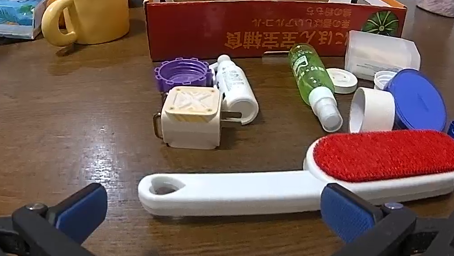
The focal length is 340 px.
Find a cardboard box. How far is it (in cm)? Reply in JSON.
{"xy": [250, 13], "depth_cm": 35.9}
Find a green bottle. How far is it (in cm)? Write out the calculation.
Location: (314, 84)
Edges: (300, 94), (332, 81)
Size in the image = sqrt((332 - 300)^2 + (94 - 81)^2) = 35 px
Actual size ≈ 3.1 cm
Depth = focal length * actual size / size in the image = 340 * 3.1 / 35 = 30.1 cm
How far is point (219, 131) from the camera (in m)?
0.243
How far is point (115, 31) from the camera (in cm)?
44.2
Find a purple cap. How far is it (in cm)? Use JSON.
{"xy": [180, 68], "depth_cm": 34.2}
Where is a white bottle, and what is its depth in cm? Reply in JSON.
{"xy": [234, 88], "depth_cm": 27.7}
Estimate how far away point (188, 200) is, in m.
0.183
